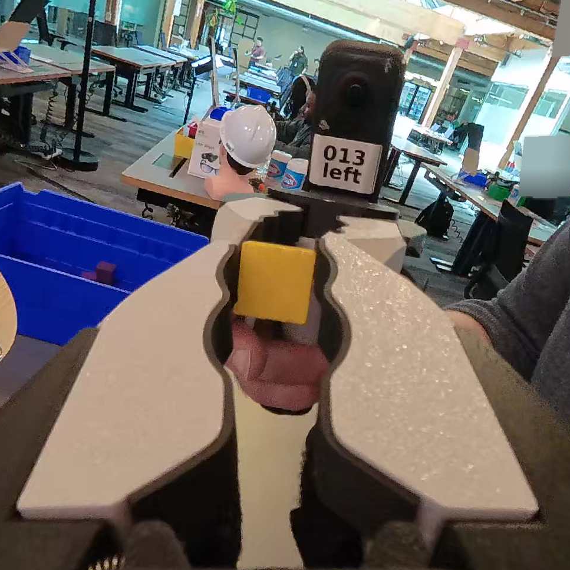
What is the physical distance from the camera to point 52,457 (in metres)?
0.068

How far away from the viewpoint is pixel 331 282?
10.6cm

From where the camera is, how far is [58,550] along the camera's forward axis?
0.057m

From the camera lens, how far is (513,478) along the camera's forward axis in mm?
67

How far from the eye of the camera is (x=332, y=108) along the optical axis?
260 millimetres

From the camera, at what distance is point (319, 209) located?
24.0cm

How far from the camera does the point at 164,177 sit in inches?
76.90
